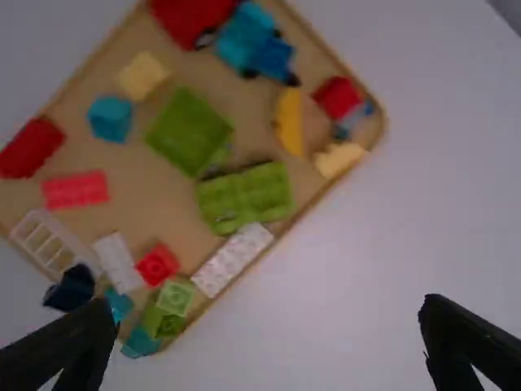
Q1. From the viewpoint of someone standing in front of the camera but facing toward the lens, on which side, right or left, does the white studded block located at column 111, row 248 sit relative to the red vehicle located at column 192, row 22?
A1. Right.

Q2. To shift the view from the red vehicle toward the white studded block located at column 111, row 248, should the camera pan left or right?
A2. Left.

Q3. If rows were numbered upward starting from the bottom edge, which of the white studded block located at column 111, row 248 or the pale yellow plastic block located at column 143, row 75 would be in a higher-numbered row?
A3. The pale yellow plastic block.

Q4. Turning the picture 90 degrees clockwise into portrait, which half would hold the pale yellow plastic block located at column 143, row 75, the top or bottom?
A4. Top.

